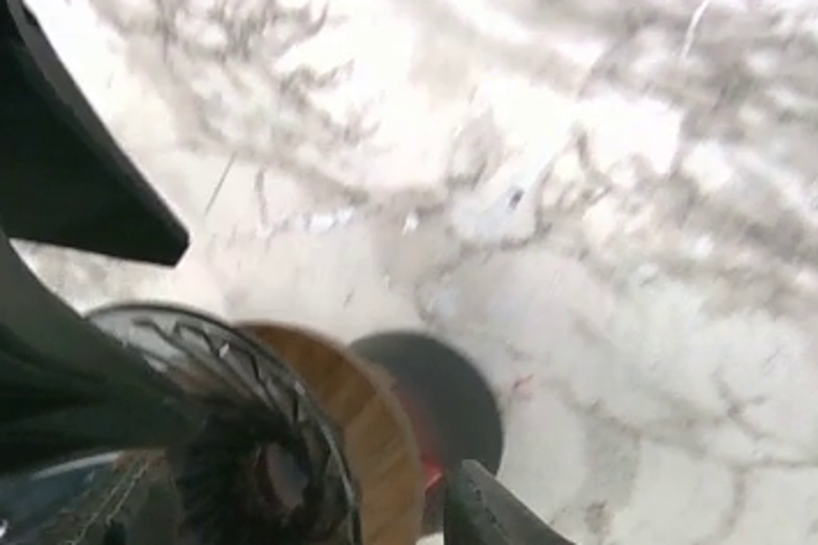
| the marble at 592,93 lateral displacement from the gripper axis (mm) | right: 111 |
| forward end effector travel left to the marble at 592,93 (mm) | 242 |
